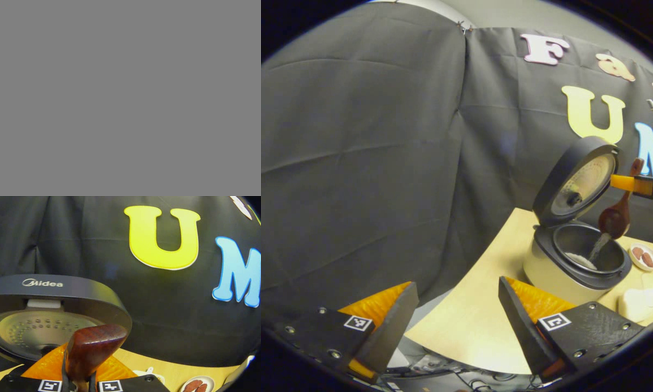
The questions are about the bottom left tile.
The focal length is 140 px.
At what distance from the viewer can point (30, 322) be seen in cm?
11.8

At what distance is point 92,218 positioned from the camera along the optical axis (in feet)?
1.853

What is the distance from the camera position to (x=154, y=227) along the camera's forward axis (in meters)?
0.508

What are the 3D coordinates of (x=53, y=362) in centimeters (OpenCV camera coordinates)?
(-5.6, 6.6, 8.2)

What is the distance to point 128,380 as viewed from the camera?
7.1 cm

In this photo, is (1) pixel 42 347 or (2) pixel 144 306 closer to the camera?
(1) pixel 42 347

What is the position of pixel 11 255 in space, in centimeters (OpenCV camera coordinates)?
(-72.0, -29.1, 54.9)

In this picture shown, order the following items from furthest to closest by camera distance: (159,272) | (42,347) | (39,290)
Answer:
(159,272), (42,347), (39,290)

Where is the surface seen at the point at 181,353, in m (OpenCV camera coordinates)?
(0.283, 0.313, 0.552)

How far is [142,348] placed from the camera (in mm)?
622

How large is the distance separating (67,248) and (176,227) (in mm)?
555

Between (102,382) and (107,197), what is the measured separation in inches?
32.23

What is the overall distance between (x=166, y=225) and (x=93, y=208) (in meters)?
0.398

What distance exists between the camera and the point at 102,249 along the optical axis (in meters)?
0.581

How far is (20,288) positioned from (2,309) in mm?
33

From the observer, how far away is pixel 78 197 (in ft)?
1.759

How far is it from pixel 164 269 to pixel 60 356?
1.669ft

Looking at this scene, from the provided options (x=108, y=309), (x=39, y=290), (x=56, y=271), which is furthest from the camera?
(x=56, y=271)

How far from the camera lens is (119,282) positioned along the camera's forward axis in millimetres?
597

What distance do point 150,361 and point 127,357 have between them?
114 mm

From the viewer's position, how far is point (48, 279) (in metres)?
0.095

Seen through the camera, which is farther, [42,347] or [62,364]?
[42,347]

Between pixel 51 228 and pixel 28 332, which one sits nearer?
pixel 28 332
